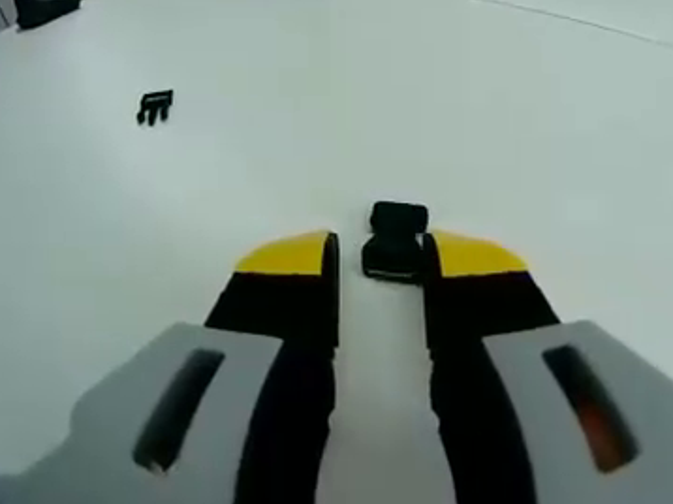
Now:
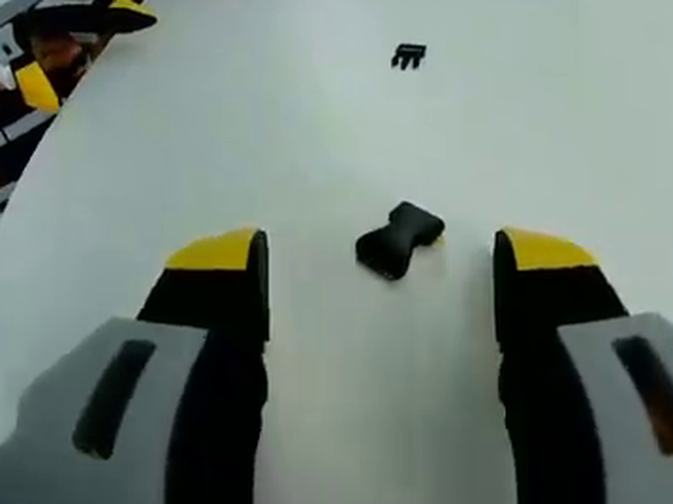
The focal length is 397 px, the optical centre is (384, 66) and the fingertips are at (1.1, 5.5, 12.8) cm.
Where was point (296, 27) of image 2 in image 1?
[38, 96]
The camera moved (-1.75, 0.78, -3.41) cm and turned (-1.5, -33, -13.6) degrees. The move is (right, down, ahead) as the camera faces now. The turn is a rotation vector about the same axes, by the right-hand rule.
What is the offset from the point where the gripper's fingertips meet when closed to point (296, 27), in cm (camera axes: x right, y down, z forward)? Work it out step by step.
Match in image 1: (38, 96)
Lens distortion: too large to triangulate
Depth ≈ 34.4 cm
Right of the camera ≈ -7.8 cm
Down from the camera ≈ -3.5 cm
Offset = (right, down, depth) − fingertips = (-7.8, -3.5, 34.4) − (1.1, 5.5, 12.8) = (-8.9, -9.0, 21.6) cm
Between the fingers? no
